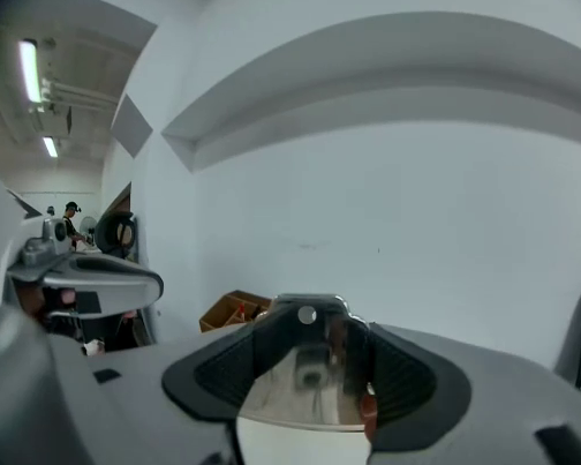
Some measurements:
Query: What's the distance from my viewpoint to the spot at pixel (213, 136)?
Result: 643 millimeters.
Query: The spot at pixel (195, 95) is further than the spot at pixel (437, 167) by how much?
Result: 162 millimeters.
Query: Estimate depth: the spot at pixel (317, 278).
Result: 436 millimeters.
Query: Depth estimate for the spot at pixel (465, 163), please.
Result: 245 millimeters.
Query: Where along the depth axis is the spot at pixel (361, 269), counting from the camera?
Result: 377 millimeters.
